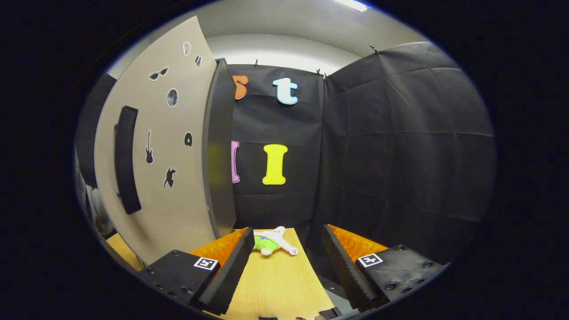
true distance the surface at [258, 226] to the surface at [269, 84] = 115.8 cm
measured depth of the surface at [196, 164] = 33.3 cm
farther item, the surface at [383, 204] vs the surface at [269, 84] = the surface at [269, 84]
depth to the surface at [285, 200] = 94.7 cm
